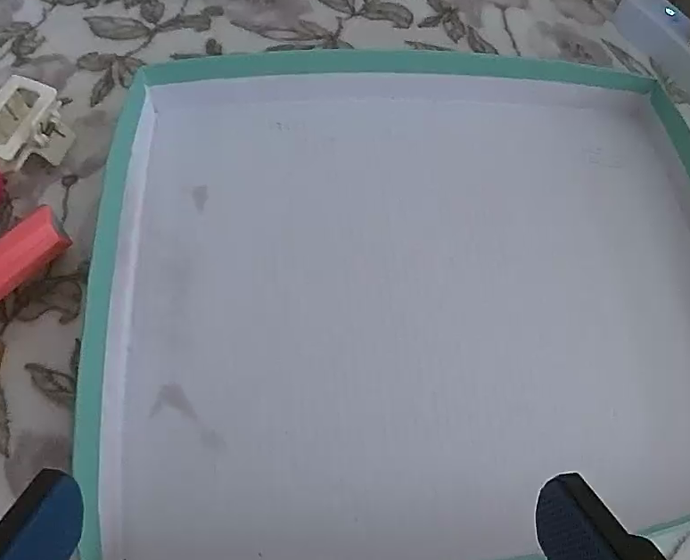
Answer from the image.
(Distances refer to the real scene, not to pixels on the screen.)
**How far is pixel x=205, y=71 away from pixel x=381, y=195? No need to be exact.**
About 11 cm

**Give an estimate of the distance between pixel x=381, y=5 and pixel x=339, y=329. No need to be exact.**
About 23 cm

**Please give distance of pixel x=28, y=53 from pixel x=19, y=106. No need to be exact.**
About 9 cm

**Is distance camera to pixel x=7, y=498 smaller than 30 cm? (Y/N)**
Y

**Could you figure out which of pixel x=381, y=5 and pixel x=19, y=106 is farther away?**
Pixel x=381, y=5

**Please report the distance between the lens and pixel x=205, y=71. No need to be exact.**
About 25 cm

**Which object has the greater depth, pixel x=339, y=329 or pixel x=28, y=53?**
Pixel x=28, y=53

